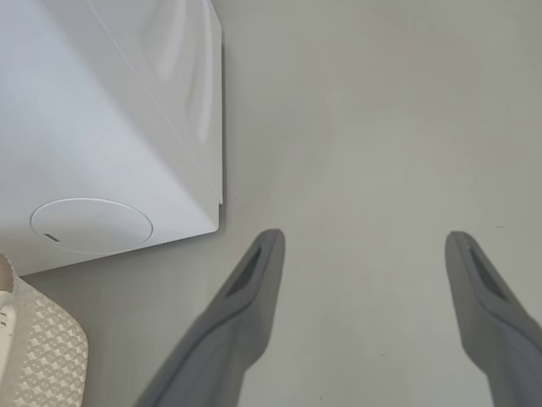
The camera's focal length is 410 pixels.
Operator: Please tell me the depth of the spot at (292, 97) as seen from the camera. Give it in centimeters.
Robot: ~54.3cm
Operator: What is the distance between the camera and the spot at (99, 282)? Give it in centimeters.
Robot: ~47.6cm
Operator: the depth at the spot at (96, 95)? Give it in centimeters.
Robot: ~29.2cm
